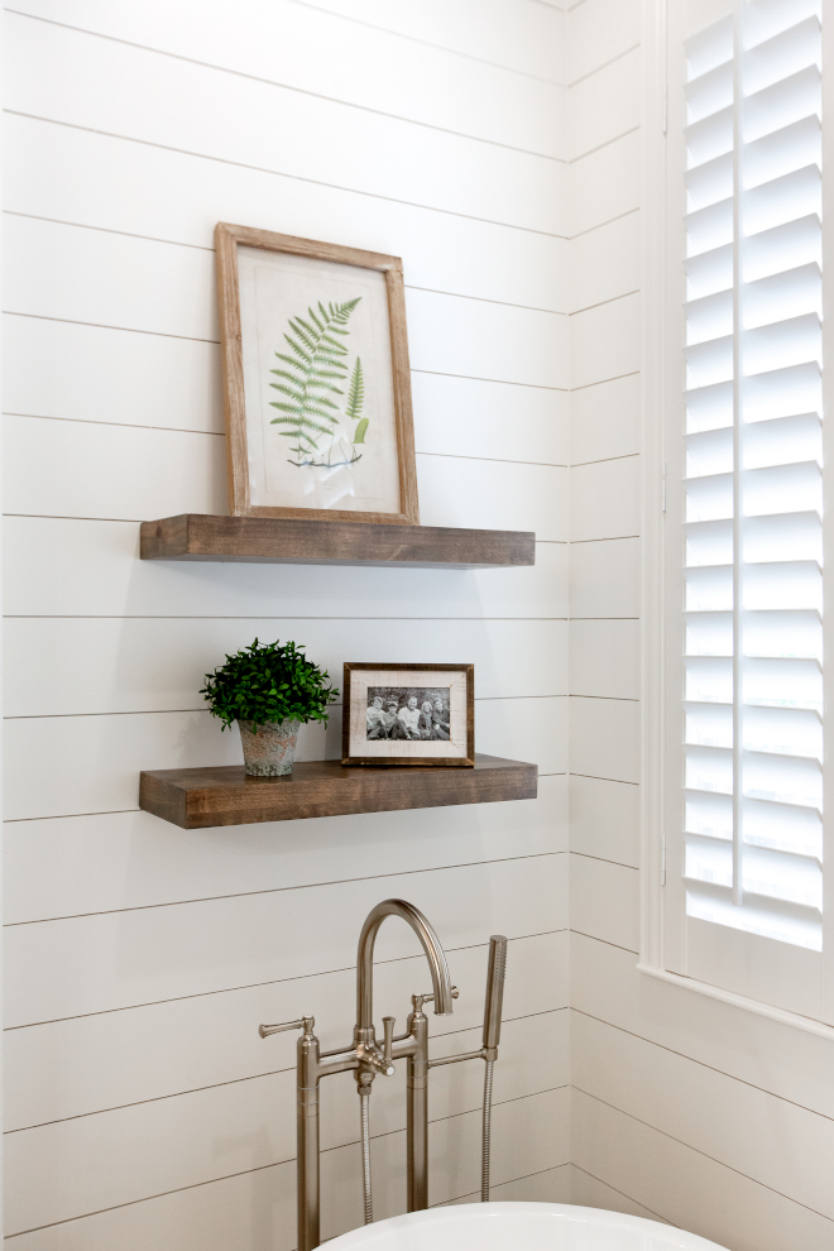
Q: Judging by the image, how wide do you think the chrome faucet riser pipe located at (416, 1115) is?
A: 3.2 cm
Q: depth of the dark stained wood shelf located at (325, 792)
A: 227.9 cm
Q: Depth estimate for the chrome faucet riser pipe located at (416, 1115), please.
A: 239.0 cm
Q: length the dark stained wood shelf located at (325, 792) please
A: 61.2 cm
